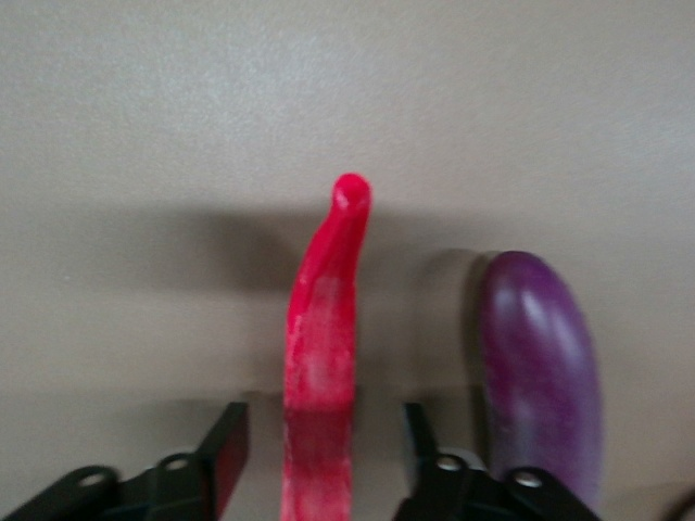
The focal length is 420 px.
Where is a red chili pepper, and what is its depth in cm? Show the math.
Location: (323, 347)
Edges: (285, 345), (356, 349)
Span in the image = sqrt((356 - 285)**2 + (349 - 345)**2) = 71 px
True span ~ 2.3 cm
Depth = focal length * true span / span in the image = 420 * 2.3 / 71 = 13.6 cm
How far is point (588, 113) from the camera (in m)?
0.153
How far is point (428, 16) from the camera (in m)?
0.138
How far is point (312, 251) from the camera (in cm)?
12.7
